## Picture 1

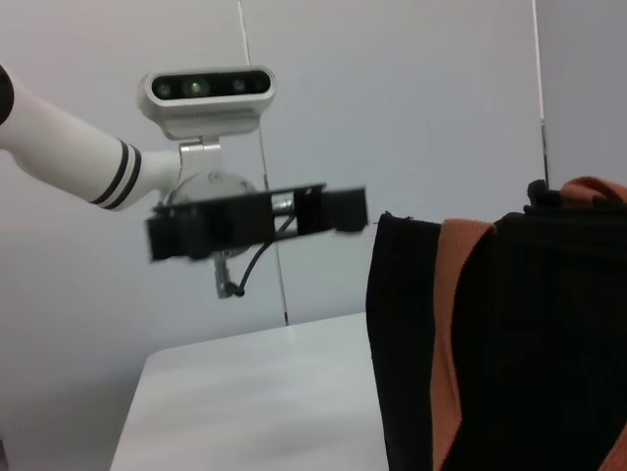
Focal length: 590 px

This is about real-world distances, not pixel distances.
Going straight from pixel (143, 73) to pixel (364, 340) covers 436 mm.
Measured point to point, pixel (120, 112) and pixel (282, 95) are 209 mm apart.
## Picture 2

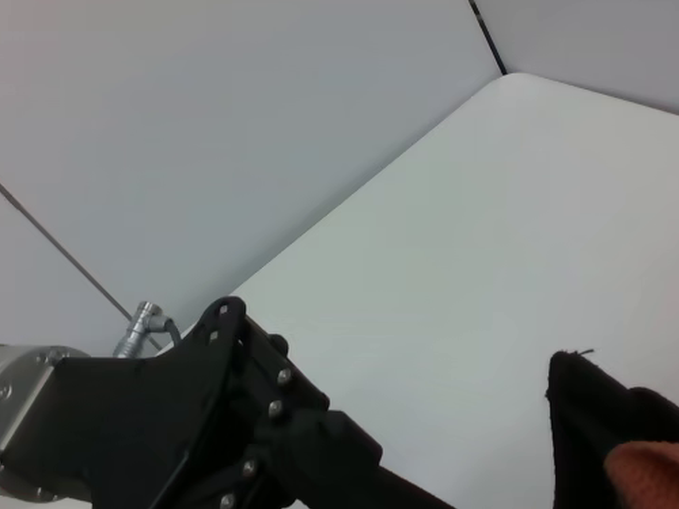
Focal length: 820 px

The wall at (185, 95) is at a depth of 655 mm.
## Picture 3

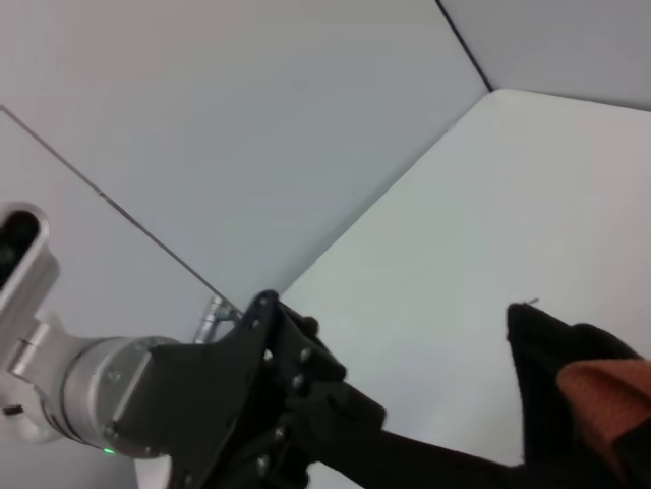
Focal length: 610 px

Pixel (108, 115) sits 597 mm from the camera.
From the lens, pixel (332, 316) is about 626 mm away.
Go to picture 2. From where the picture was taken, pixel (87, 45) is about 610 mm away.
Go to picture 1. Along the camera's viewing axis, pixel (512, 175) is 855 mm out.
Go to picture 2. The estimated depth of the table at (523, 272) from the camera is 548 mm.
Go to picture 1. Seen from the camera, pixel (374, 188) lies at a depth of 829 mm.
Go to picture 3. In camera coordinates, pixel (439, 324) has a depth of 524 mm.
